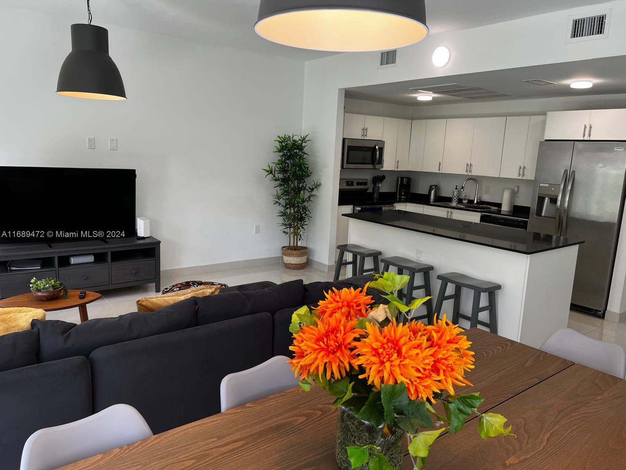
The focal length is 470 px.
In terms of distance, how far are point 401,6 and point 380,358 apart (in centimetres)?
79

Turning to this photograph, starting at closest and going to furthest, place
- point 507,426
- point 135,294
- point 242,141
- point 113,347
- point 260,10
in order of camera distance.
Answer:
point 260,10 < point 507,426 < point 113,347 < point 135,294 < point 242,141

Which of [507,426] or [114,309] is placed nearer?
[507,426]

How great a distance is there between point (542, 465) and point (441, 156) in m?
6.46

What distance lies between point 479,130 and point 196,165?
3.93 m

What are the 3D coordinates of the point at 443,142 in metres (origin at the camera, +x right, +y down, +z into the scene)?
(2.00, -1.41, 7.19)

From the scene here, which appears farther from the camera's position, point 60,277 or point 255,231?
point 255,231

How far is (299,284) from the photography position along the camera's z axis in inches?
110

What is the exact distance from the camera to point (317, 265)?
6.45 metres

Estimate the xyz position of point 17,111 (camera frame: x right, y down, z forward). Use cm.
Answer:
(-283, -119, 452)

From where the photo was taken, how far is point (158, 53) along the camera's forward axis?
17.0ft

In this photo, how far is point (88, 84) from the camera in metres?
3.24

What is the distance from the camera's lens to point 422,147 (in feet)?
24.8

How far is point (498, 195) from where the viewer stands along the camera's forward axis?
22.8 ft

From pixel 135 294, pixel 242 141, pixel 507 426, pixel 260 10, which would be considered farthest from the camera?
pixel 242 141

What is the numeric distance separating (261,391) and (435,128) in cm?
643

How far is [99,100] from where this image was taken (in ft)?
16.2

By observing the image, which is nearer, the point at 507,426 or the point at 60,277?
the point at 507,426

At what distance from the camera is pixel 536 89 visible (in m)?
5.32

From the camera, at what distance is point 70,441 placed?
1258mm

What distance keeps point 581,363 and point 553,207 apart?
11.8 ft

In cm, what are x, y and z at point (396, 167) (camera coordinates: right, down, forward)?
(137, -110, 767)

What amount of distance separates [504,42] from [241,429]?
155 inches
